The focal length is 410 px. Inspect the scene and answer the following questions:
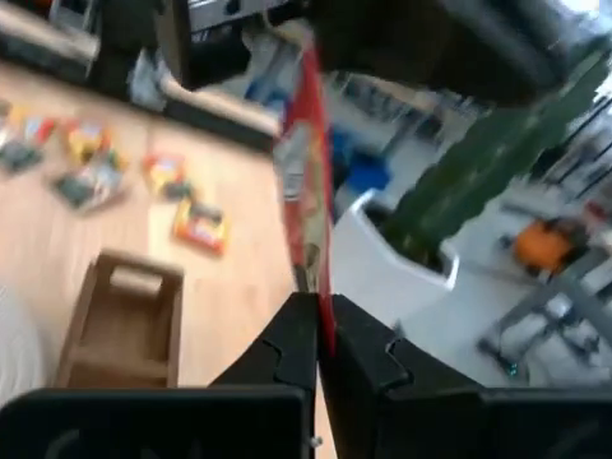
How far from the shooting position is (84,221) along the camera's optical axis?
395 mm

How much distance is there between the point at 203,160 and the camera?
23.48 inches

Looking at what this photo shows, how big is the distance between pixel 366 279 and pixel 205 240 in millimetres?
186

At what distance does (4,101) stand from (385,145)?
10.346 ft

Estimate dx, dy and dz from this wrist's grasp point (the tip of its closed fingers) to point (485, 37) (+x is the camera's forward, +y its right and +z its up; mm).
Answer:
(21, 53, 78)

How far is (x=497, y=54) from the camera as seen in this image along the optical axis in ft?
0.431

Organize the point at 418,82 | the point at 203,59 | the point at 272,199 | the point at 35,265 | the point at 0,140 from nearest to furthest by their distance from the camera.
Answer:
1. the point at 203,59
2. the point at 418,82
3. the point at 35,265
4. the point at 0,140
5. the point at 272,199

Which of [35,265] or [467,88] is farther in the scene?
[35,265]

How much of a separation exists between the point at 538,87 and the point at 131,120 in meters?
0.548

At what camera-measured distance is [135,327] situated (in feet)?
1.124

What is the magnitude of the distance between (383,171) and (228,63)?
2.975 metres

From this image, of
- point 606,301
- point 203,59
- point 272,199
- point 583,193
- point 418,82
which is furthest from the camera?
point 583,193

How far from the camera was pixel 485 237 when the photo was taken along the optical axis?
12.397ft

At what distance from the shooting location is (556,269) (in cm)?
356.2

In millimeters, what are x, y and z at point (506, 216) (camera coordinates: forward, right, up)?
(4294, 2006, 134)

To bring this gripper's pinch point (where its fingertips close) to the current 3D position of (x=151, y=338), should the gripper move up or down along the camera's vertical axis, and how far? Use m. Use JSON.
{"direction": "down", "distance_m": 0.074}

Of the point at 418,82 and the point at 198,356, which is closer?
the point at 418,82

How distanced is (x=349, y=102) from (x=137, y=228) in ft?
11.779

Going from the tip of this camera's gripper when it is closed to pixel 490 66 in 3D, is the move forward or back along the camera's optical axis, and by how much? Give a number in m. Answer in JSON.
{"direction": "forward", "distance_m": 0.025}

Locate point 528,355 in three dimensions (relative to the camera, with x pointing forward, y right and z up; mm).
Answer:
(2490, 1290, -733)

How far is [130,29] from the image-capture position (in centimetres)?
51.9

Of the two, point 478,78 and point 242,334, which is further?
point 242,334

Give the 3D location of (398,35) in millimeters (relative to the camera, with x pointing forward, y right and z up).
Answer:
(146, 32, 68)

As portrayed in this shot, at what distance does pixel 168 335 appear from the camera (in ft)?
1.050

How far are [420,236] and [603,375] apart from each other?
8.094 feet

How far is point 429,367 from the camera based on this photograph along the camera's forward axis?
0.065m

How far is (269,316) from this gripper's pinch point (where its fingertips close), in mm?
349
